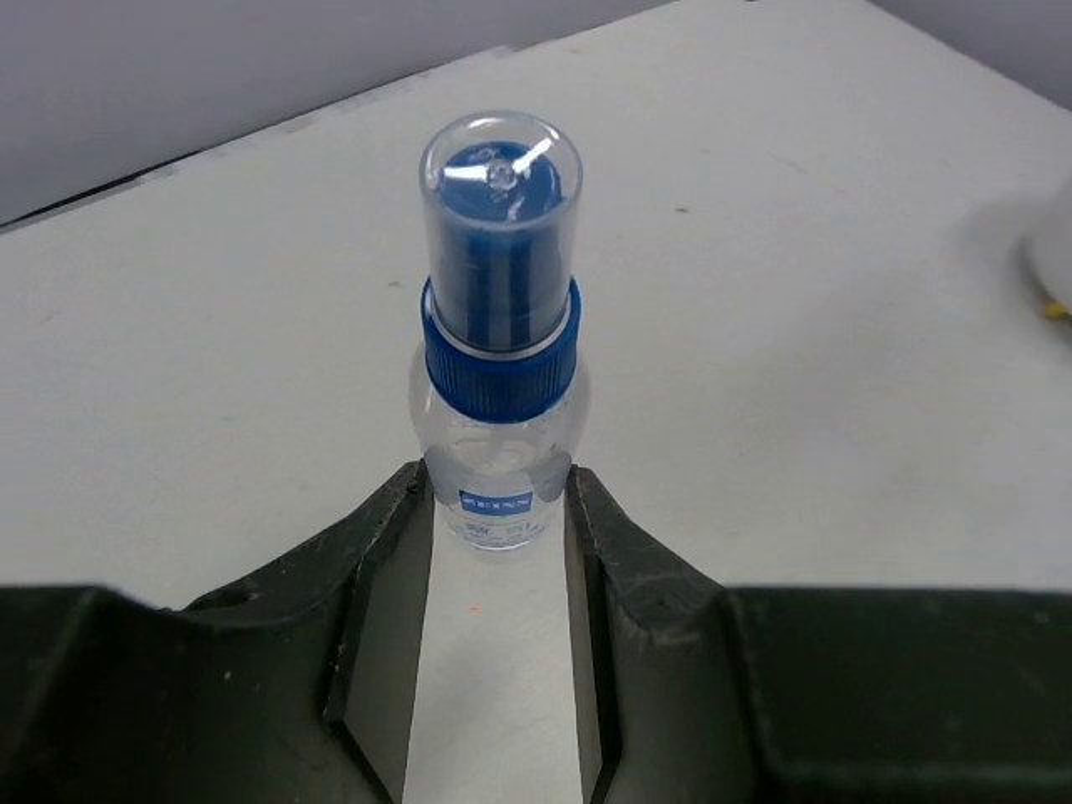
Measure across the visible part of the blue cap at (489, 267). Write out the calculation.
True size ≈ 1.6 cm
Endpoints: (431, 267), (568, 267)
Size in the image = 568 − 431 = 137 px
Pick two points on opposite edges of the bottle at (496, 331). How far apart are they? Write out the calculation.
True size ≈ 2.1 cm
Endpoints: (424, 331), (578, 331)
Size in the image = 578 − 424 = 154 px
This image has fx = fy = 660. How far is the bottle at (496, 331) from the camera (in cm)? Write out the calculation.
Depth = focal length × true size / size in the image = 660 × 2.1 / 154 = 9.0 cm
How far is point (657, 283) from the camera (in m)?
0.42
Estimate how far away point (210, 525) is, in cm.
31.2
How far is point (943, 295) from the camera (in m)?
0.43
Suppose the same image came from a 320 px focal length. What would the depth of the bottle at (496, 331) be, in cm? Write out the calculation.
Depth = focal length × true size / size in the image = 320 × 2.1 / 154 = 4.4 cm
